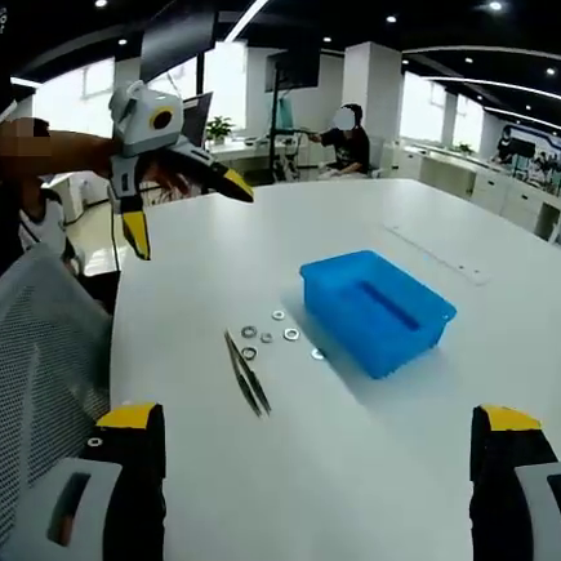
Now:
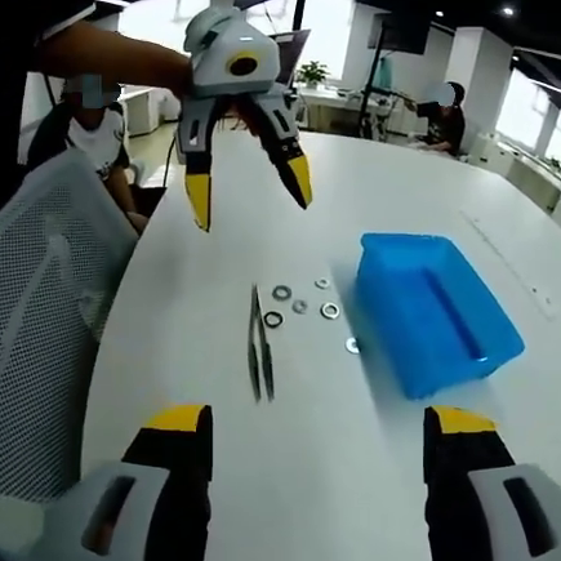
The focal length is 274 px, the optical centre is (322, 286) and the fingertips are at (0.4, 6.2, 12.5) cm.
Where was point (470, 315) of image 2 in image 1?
[405, 303]
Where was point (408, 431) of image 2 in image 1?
[380, 407]
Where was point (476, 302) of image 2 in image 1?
[407, 292]
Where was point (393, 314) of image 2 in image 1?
[341, 319]
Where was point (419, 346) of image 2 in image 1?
[367, 335]
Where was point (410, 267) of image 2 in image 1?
[346, 282]
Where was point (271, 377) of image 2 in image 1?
[264, 396]
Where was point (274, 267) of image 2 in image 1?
[235, 314]
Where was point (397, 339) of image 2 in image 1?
[350, 338]
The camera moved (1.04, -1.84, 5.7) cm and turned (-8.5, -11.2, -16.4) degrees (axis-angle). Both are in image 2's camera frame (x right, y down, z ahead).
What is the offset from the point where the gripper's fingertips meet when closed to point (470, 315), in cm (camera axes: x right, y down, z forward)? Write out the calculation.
Same point in image 1: (405, 303)
Lens distortion: too large to triangulate
Depth: about 26.9 cm
Right of the camera: about 16.2 cm
Down from the camera: about 3.2 cm
From the fingertips = (right, down, depth) - fingertips = (16.2, 3.2, 26.9) - (0.4, 6.2, 12.5) = (15.8, -3.0, 14.4) cm
Between the fingers? no
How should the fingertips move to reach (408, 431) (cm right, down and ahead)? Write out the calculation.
Same point in image 1: (380, 407)
Lens distortion: too large to triangulate
Depth: about 18.9 cm
Right of the camera: about 6.8 cm
Down from the camera: about 11.6 cm
From the fingertips = (right, down, depth) - fingertips = (6.8, 11.6, 18.9) - (0.4, 6.2, 12.5) = (6.4, 5.4, 6.4) cm
Between the fingers? no
